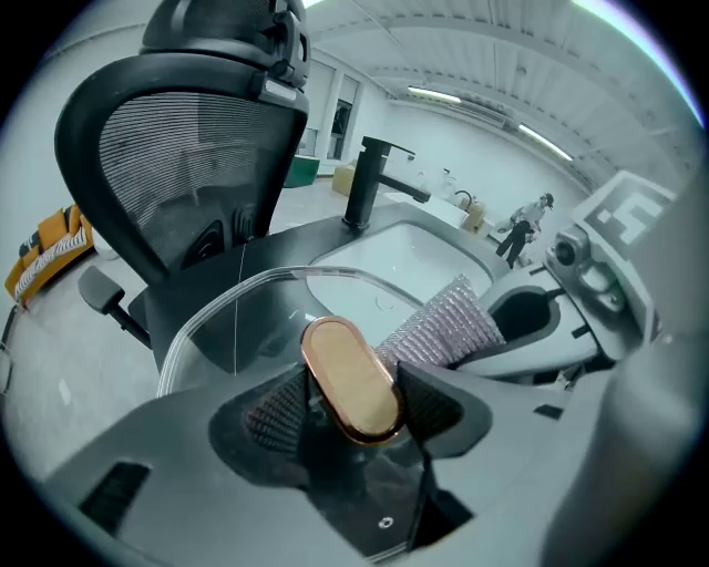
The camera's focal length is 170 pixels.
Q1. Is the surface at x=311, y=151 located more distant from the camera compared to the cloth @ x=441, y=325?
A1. Yes

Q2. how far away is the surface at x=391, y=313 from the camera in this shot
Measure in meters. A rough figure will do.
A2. Approx. 0.20m

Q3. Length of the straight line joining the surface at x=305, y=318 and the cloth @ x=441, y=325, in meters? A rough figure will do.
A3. Approx. 0.13m

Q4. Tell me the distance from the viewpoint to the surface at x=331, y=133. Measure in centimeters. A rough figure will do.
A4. Approx. 313cm

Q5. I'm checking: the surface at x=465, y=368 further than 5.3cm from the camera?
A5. Yes

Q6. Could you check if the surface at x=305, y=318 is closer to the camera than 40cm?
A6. Yes

